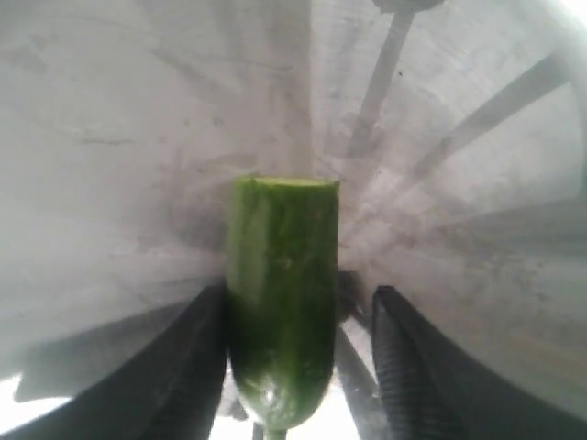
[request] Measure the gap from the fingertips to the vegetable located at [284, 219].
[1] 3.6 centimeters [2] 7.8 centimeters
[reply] [1]
